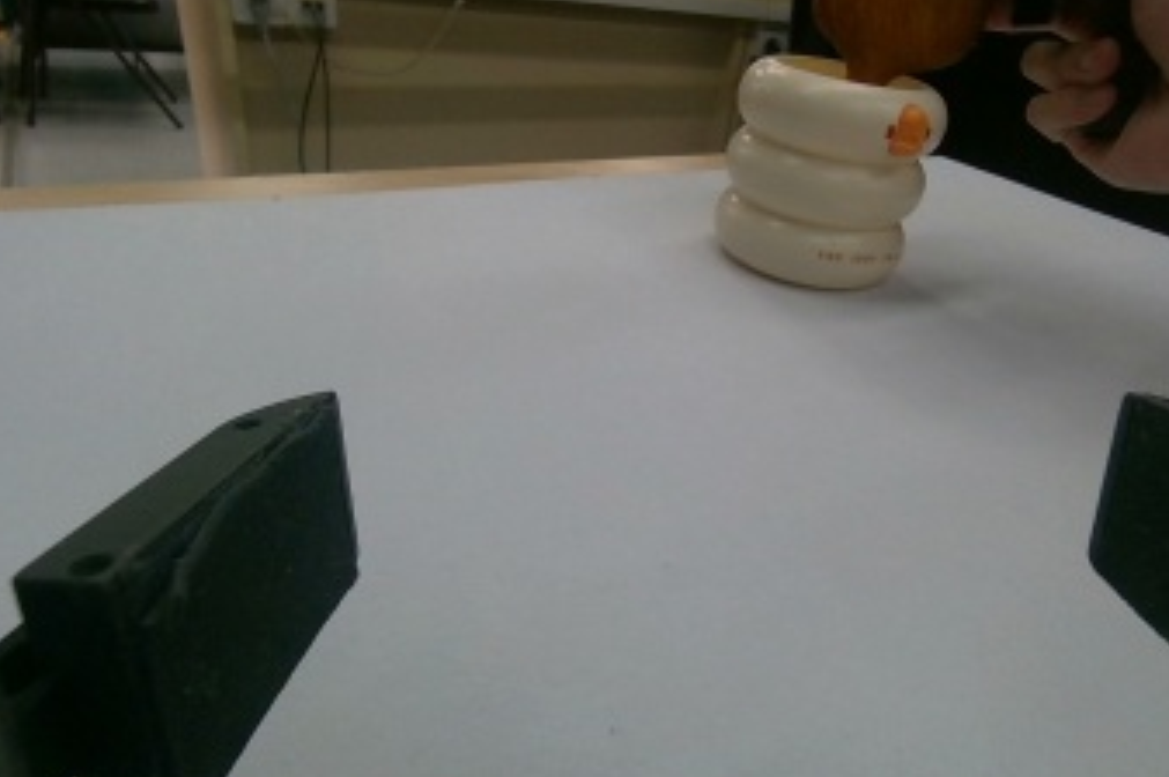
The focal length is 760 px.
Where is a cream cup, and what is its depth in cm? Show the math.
Pixel: (816, 258)
Endpoints: (715, 227), (895, 265)
Size in pixels = √((895 − 715)² + (265 − 227)²) = 184 px
True size ≈ 9.5 cm
Depth = focal length × true size / size in pixels = 760 × 9.5 / 184 = 39.2 cm
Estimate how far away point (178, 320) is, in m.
0.280
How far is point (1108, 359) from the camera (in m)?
0.370
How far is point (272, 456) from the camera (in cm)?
7.5
